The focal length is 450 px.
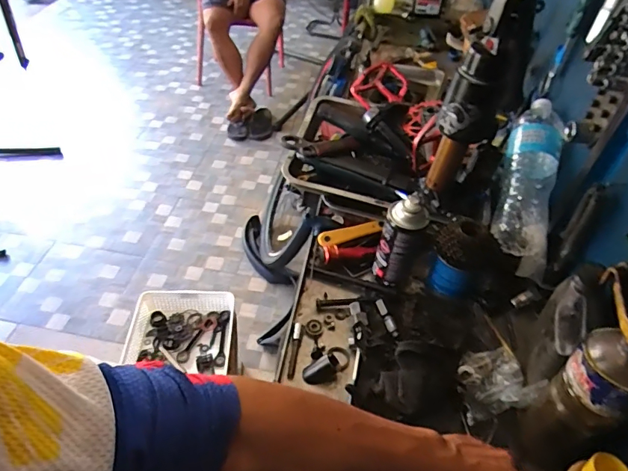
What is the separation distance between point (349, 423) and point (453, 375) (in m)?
0.32

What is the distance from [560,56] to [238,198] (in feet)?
5.25

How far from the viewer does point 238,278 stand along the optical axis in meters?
1.89

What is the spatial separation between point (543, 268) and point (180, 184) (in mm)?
1905

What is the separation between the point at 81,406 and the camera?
0.25 meters

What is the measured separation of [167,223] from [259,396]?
6.079 ft

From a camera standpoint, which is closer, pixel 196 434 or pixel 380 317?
pixel 196 434

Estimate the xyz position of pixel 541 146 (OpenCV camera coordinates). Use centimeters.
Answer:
(40.1, -15.6, 79.4)

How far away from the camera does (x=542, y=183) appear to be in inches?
32.37

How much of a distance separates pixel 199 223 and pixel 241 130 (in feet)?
2.30

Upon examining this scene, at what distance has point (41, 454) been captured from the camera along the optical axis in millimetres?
228

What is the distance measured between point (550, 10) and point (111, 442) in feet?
3.96

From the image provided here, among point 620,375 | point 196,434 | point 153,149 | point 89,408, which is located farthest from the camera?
point 153,149

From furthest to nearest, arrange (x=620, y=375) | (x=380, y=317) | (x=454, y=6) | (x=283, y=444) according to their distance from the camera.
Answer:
(x=454, y=6) → (x=380, y=317) → (x=620, y=375) → (x=283, y=444)

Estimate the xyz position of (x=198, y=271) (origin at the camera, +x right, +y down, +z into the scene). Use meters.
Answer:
(-0.487, 0.150, 1.903)

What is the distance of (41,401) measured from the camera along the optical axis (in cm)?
24.1

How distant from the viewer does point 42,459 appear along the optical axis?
0.23 metres

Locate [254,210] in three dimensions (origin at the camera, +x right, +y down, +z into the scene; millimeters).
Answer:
(-282, -119, 2136)

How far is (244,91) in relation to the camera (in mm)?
2577

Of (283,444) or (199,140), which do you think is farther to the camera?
(199,140)

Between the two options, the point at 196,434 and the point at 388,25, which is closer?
the point at 196,434

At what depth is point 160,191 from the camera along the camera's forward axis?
7.442 feet

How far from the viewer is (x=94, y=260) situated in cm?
188.2
